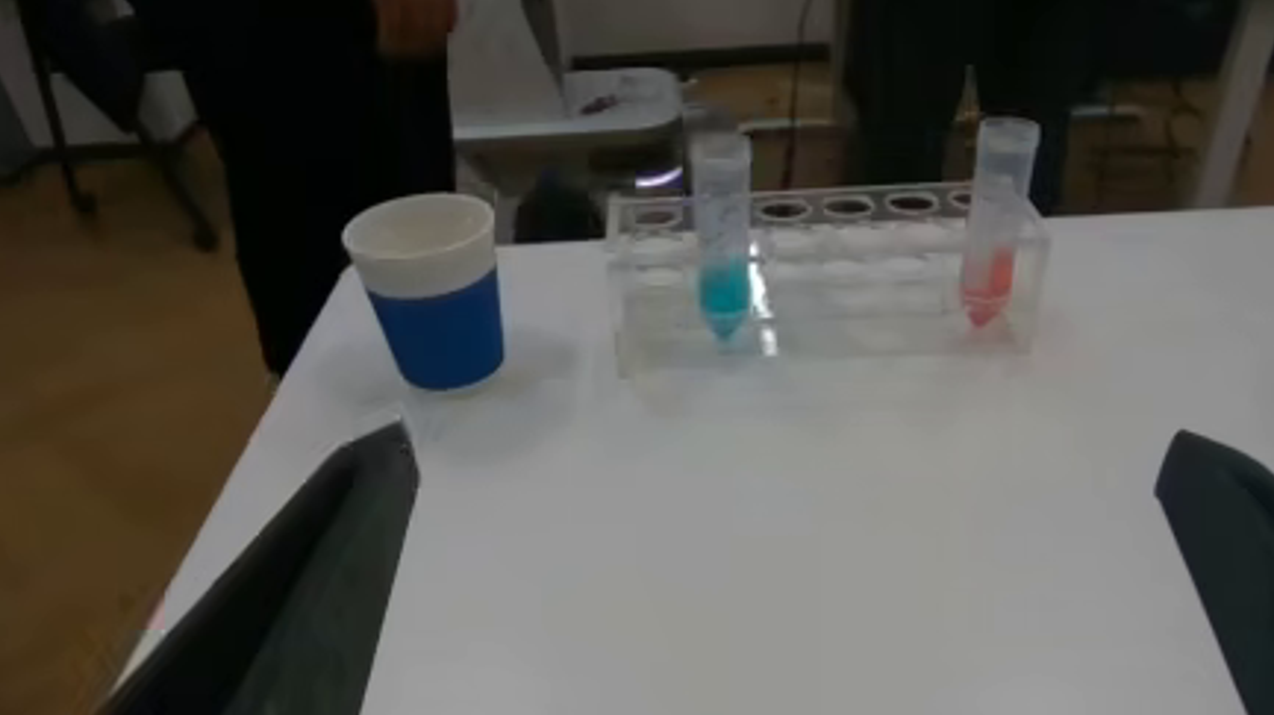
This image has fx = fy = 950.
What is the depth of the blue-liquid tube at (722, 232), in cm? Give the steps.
Physical span ≈ 11.0 cm
Endpoints: (722, 133), (722, 339)
Apparent span = 339 - 133 = 206 px
Depth = focal length × physical span / apparent span = 950 × 11.0 / 206 = 50.7 cm
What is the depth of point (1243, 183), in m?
2.39
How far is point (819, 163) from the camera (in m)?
2.60
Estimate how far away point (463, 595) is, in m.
0.42
